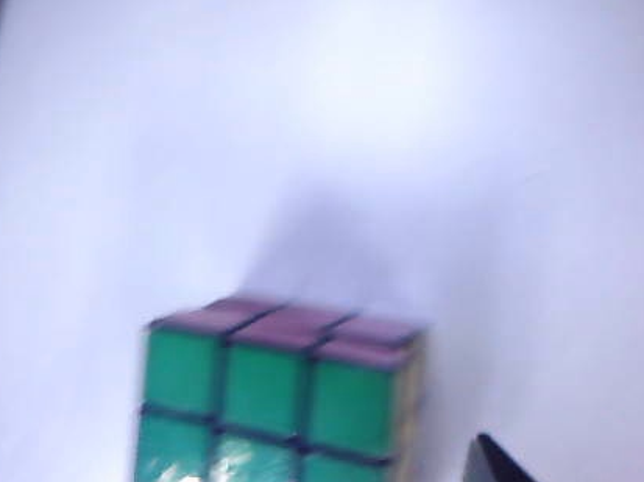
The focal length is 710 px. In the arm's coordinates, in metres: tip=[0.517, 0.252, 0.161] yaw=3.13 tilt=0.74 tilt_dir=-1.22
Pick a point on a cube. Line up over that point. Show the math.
Cube: at (281, 431)
Spot straight below the gripper: (305, 381)
Error right in the image ≈ -0.006 m
Error up in the image ≈ -0.011 m
Image right, in the arm's axes = (cos(yaw), sin(yaw)) = (cos(3.13), sin(3.13)) = (-1.000, 0.012)
Image up, in the arm's axes = (-sin(yaw), cos(yaw)) = (-0.012, -1.000)
Move = error right × image right + error up × image up = -0.006 × (-1.000, 0.012) + (-0.011) × (-0.012, -1.000) = (0.006, 0.011) m
New position = tip + move = (0.517, 0.252) + (0.006, 0.011) = (0.523, 0.263) m
Distance to move = √(0.006² + 0.011²) = 0.013 m
Lined up before moving (within 0.02 m)? 0.013 < 0.02, so yes
